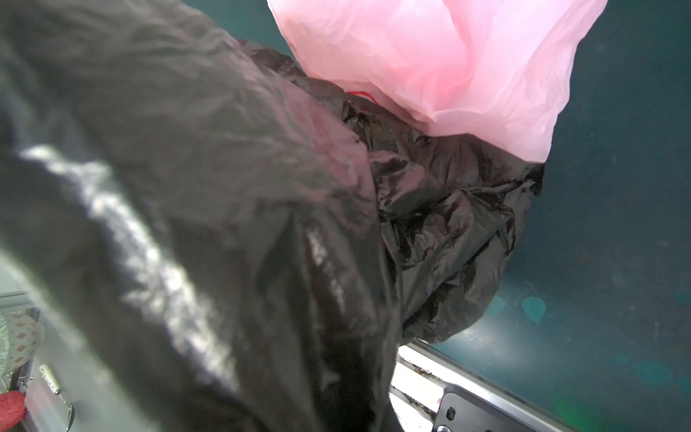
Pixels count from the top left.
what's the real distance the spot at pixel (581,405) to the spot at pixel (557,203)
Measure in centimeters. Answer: Roughly 14.5 cm
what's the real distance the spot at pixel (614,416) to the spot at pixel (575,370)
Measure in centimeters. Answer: Roughly 3.3 cm
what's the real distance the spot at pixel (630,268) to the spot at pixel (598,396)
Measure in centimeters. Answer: Roughly 9.2 cm
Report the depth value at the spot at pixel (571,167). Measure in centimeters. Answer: Roughly 19.3 cm
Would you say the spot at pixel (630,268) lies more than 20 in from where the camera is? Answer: No
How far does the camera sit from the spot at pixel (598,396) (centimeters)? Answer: Roughly 18.0 cm
